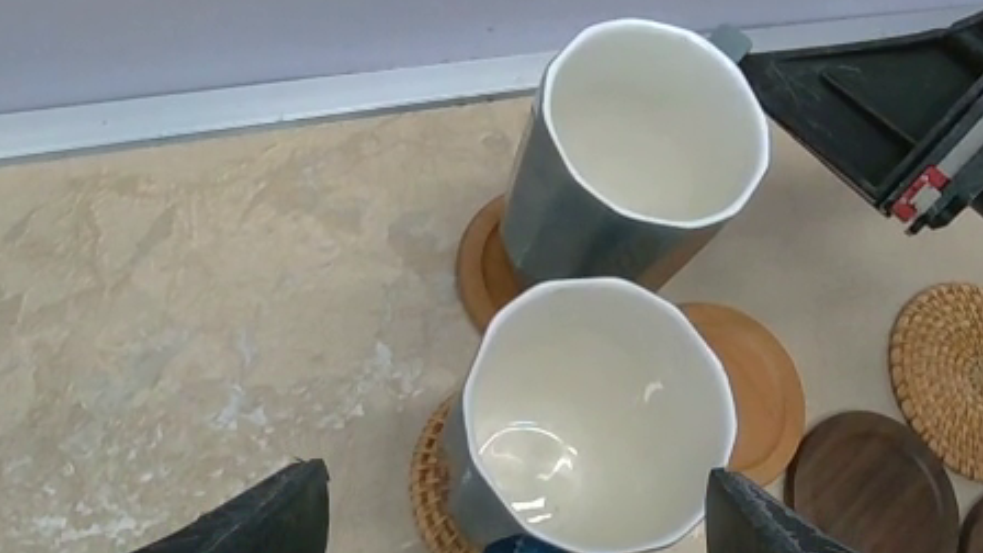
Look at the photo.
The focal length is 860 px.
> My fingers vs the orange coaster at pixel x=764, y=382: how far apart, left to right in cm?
Right by 10.4 centimeters.
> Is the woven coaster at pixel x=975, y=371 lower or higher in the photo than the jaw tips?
Higher.
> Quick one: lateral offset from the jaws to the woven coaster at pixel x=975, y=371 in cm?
Right by 22.2 centimeters.
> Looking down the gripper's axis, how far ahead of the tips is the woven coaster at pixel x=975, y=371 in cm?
Roughly 20.0 centimeters.
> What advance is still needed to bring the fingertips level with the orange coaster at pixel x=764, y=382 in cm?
Roughly 17.3 centimeters.
